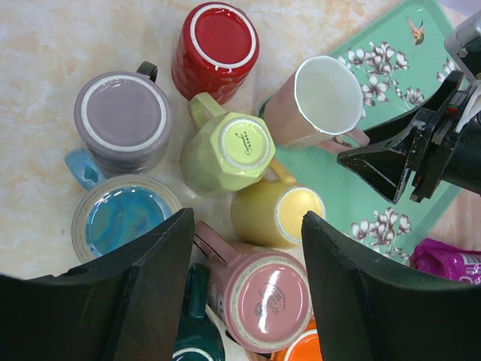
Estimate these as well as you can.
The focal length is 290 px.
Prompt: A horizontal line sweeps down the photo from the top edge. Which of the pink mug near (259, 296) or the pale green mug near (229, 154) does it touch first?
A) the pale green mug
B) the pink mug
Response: A

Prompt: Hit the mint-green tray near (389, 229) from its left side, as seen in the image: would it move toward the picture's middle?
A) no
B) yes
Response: A

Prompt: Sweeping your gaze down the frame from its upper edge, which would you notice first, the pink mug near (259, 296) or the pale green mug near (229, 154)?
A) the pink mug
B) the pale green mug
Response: B

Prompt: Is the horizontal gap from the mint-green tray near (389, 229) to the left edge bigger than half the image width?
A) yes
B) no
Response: A

